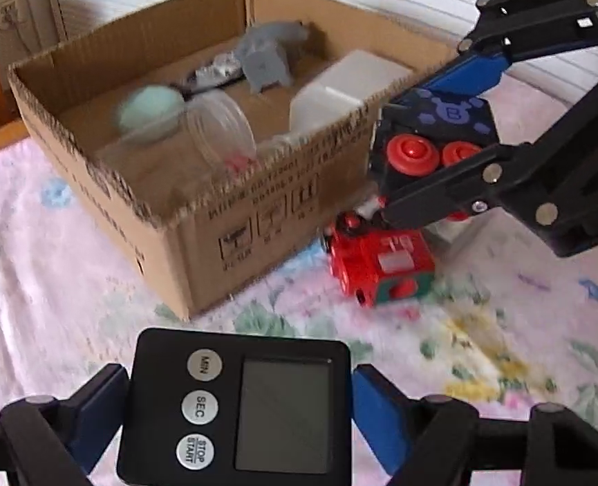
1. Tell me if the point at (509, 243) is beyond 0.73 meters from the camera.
no
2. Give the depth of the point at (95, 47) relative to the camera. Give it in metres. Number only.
0.385
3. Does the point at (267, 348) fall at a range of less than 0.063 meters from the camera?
no
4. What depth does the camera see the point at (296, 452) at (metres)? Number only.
0.135
